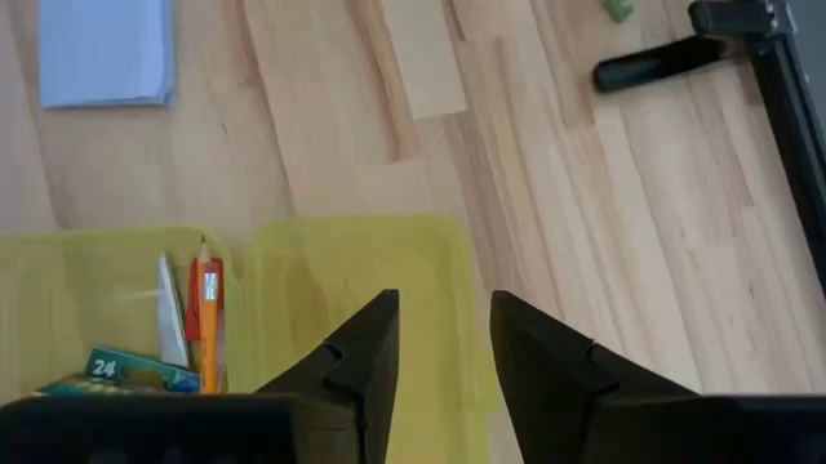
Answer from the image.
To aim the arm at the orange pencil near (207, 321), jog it 136 mm to the left and 86 mm down.
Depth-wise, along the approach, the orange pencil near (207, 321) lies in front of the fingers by 126 mm.
